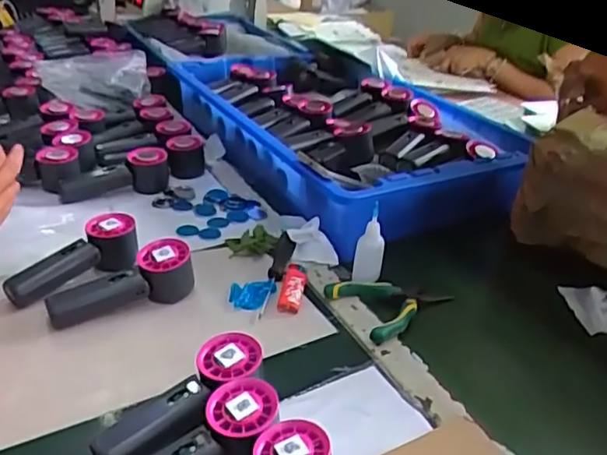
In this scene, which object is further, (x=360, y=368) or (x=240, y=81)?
(x=240, y=81)

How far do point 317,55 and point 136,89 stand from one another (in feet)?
1.30

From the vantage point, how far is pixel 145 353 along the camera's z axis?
1.904ft

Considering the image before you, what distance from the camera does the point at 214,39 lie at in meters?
1.40

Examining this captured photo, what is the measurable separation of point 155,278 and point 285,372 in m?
0.18

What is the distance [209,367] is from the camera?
50.8 centimetres

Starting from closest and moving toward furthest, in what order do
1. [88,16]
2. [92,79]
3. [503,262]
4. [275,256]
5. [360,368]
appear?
[360,368] → [275,256] → [503,262] → [92,79] → [88,16]

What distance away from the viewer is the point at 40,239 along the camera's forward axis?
2.551 ft

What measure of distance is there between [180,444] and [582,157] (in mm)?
553

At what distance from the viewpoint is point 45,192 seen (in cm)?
86.3

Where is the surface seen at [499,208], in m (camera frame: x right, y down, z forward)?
(0.302, -0.029, 0.904)

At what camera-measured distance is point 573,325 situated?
69.1 cm

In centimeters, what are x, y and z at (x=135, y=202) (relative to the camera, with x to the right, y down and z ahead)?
(-25.1, -3.8, 87.9)

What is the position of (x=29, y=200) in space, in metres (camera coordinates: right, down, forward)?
(-0.398, -0.039, 0.850)

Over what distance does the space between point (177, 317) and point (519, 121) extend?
78.0 cm

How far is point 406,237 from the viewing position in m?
0.83

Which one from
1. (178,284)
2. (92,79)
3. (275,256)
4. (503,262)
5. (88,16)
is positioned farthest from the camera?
(88,16)

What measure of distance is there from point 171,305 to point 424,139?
487mm

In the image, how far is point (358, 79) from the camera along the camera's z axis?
1.20 m

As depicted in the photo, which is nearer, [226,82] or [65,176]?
[65,176]

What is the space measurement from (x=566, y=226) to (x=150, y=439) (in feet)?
1.84

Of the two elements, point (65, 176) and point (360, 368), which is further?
point (65, 176)

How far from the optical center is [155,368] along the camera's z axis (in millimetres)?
561
